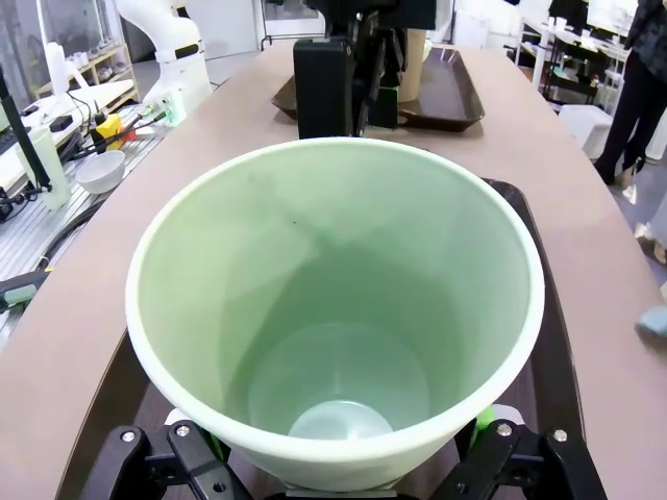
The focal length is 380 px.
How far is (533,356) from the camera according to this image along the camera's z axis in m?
0.226

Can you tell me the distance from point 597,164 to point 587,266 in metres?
2.243

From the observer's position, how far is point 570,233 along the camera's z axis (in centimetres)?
31.3

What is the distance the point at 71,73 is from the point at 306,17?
3.379m

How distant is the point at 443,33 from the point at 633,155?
2491 millimetres

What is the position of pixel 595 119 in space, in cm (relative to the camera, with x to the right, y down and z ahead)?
(164.1, -88.8, 189.5)

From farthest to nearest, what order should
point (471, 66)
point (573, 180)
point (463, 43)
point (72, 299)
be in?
point (463, 43) → point (471, 66) → point (573, 180) → point (72, 299)

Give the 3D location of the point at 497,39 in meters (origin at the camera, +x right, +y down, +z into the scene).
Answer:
(1.737, -2.385, 3.362)

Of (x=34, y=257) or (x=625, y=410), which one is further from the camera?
(x=34, y=257)

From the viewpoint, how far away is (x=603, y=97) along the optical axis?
231.7cm

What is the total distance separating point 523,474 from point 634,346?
21.8cm

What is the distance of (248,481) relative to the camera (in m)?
0.180

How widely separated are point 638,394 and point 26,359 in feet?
1.575

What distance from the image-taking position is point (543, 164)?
40.0 centimetres

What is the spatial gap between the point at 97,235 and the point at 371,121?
29.4 centimetres

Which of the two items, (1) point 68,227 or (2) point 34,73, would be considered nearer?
(1) point 68,227

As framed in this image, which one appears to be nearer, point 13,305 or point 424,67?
point 13,305

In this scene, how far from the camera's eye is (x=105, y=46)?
2500mm

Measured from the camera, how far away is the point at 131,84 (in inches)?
39.57

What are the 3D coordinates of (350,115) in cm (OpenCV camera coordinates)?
(0.7, -7.7, 19.2)

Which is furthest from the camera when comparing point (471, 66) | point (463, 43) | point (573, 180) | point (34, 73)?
point (463, 43)

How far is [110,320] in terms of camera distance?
0.865ft

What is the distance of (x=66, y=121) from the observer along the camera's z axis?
31.05 inches
